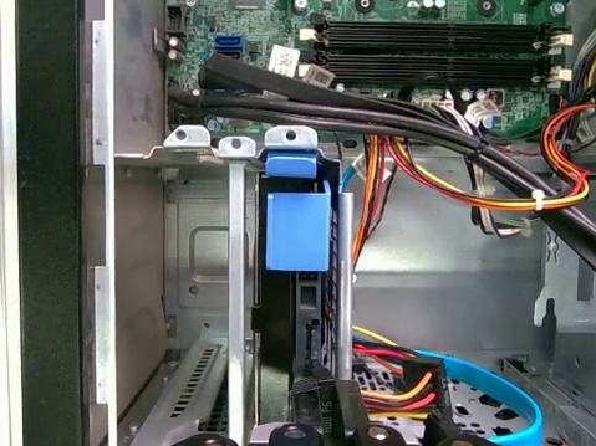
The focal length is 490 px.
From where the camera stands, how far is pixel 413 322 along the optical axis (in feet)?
1.068

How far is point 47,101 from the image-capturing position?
0.469ft

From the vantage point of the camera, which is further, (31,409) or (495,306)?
(495,306)

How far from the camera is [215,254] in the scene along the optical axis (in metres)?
0.319

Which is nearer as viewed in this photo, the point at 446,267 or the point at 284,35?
the point at 284,35

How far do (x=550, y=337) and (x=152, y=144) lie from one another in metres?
0.282

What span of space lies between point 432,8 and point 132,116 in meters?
0.188

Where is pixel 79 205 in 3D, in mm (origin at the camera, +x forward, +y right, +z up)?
(146, -65, 5)

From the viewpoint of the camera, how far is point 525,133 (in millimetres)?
300

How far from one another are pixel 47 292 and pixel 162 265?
0.162 meters

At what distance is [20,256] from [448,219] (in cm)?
25.2

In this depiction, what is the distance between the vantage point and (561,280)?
0.266m

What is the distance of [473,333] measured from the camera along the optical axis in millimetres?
327

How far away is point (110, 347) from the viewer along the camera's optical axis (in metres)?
0.156

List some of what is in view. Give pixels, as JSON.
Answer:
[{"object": "flat blue cable", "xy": [509, 396]}]

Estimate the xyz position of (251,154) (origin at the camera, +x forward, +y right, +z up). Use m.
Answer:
(0.161, -0.015, 0.022)

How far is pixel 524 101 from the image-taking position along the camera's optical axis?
29.9 centimetres

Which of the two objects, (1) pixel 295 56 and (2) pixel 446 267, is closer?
(1) pixel 295 56
